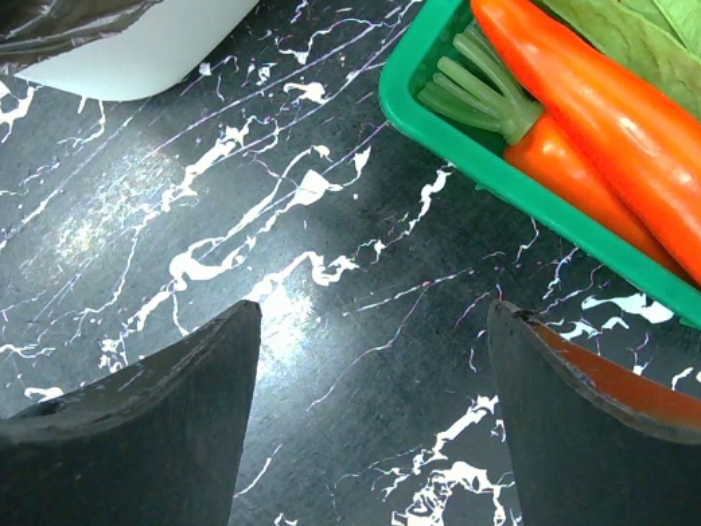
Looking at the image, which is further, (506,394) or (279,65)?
(279,65)

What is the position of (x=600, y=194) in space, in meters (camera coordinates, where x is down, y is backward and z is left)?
(-0.029, -0.215, -0.106)

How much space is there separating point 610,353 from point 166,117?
26.0cm

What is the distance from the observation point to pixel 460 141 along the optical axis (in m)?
0.204

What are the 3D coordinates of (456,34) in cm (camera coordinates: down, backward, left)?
(-9.6, -21.5, -4.4)

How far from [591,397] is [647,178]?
14.5cm

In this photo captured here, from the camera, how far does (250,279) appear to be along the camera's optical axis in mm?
277

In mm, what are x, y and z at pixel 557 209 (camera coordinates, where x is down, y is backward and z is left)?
(-21, -204, -82)

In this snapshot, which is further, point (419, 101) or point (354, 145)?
point (354, 145)

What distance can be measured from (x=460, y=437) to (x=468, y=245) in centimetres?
10.2

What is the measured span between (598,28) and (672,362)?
17.8cm

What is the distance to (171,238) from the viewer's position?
277 millimetres

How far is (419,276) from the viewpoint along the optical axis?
0.271 m

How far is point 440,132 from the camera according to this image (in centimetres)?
20.4

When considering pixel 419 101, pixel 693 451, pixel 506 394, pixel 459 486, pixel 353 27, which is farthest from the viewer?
pixel 459 486

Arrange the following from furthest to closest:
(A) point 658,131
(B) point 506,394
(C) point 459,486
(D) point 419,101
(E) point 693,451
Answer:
(C) point 459,486, (D) point 419,101, (A) point 658,131, (B) point 506,394, (E) point 693,451

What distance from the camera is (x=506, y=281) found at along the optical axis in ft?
0.883

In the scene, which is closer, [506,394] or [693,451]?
[693,451]

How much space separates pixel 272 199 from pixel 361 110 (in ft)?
0.209

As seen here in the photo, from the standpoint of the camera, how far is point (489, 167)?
204mm

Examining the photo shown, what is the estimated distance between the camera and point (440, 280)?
0.889 feet

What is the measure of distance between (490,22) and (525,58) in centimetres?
1.9

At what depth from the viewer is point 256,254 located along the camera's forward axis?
275 mm
